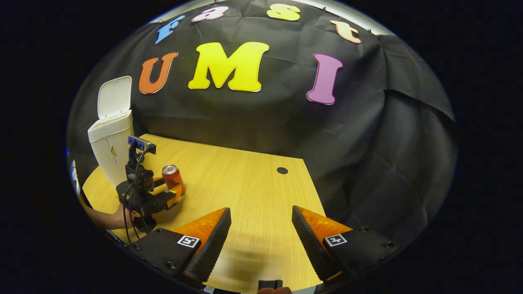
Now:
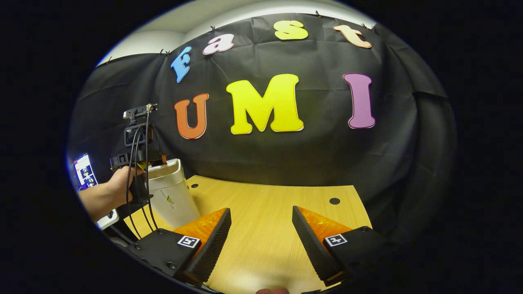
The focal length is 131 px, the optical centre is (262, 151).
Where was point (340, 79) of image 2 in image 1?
[311, 56]
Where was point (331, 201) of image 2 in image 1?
[278, 169]
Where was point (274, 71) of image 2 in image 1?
[249, 39]
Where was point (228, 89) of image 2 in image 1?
[198, 48]
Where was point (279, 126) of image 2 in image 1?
[236, 84]
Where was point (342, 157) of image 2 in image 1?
[294, 126]
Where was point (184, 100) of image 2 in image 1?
[154, 58]
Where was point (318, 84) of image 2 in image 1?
[286, 55]
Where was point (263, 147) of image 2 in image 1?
[216, 104]
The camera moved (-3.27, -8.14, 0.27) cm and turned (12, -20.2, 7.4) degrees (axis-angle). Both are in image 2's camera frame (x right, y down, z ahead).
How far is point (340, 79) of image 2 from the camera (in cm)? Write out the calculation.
Match in image 1: (311, 56)
Lens distortion: too large to triangulate
Estimated depth: about 43.1 cm
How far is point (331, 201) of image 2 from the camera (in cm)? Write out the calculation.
Match in image 1: (278, 169)
Lens distortion: too large to triangulate
Estimated depth: about 54.2 cm
